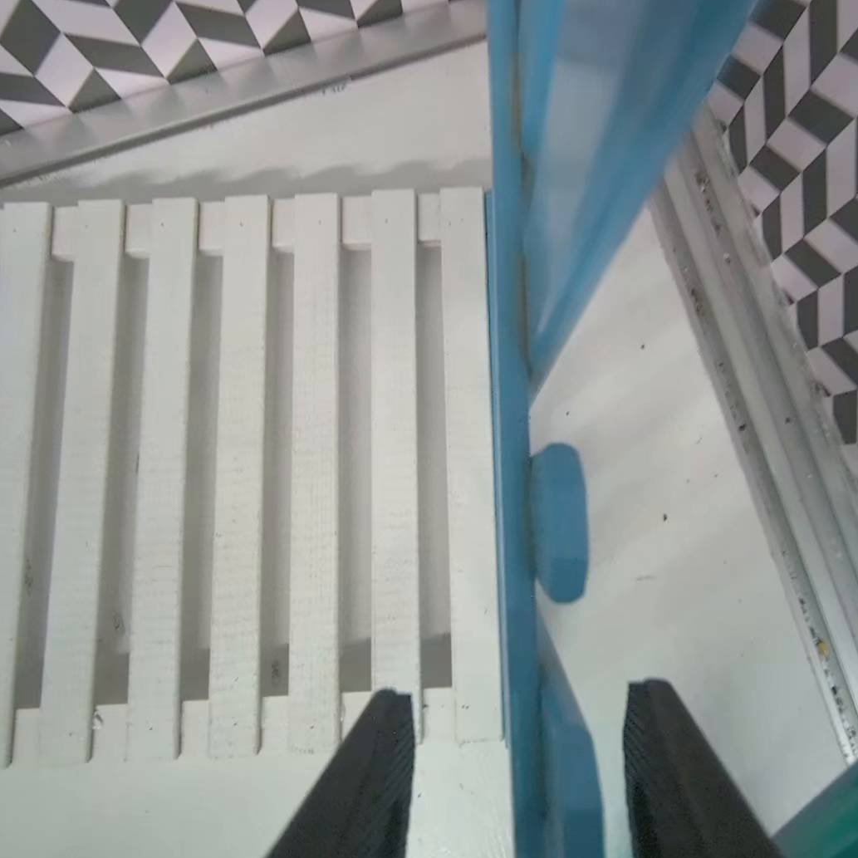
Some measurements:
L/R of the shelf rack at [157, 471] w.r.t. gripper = left
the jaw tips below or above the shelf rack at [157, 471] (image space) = below
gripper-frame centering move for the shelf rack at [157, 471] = left: 13.3 cm, down: 5.1 cm
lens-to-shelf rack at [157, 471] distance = 23.6 cm
